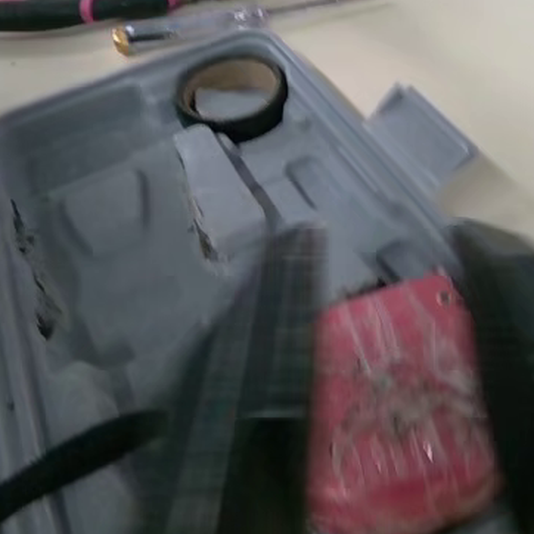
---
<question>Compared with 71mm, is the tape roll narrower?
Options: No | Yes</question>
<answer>Yes</answer>
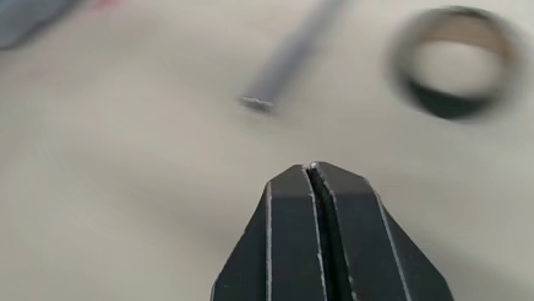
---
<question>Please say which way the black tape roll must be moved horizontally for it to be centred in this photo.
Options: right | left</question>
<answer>left</answer>
